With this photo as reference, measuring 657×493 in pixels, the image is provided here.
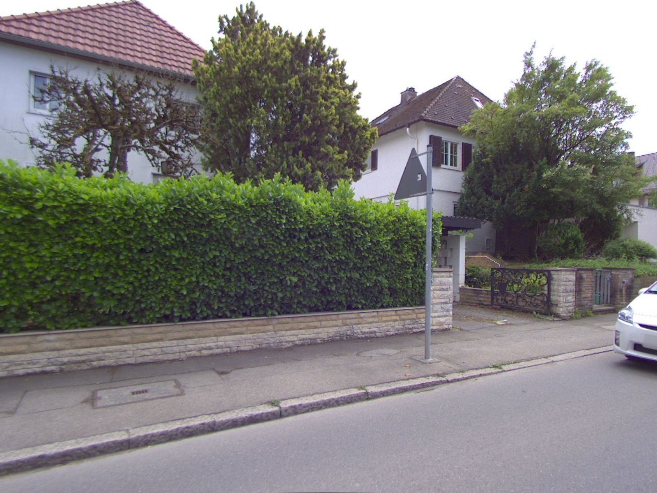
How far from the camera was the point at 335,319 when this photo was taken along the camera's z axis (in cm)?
652

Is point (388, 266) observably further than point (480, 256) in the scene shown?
No

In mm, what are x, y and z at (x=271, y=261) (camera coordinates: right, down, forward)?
(-837, 204, 5897)

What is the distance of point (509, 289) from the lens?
10798 millimetres

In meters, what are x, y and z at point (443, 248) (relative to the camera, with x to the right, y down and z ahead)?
(3.64, 0.07, 12.78)

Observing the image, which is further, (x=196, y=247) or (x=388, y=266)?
(x=388, y=266)

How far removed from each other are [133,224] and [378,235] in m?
3.67

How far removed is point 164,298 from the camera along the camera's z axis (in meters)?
5.18

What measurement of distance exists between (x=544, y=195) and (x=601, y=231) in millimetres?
3465

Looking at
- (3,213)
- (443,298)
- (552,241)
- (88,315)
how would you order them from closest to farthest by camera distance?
(3,213)
(88,315)
(443,298)
(552,241)

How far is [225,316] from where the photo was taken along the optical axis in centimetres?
577

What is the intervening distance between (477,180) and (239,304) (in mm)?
13431

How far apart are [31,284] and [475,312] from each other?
8792 millimetres

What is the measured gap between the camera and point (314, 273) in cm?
626

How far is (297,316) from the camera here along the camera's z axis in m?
6.21

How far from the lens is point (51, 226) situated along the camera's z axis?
4.50 metres

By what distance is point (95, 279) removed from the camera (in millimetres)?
4751

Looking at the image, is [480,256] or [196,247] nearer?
[196,247]

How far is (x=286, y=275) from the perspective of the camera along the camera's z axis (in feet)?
19.7

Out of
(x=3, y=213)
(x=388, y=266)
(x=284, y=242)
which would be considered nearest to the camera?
(x=3, y=213)

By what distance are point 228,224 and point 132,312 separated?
163cm

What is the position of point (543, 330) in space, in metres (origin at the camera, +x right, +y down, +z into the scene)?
(4.22, 1.59, 7.92)

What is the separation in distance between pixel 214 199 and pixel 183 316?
1.56m
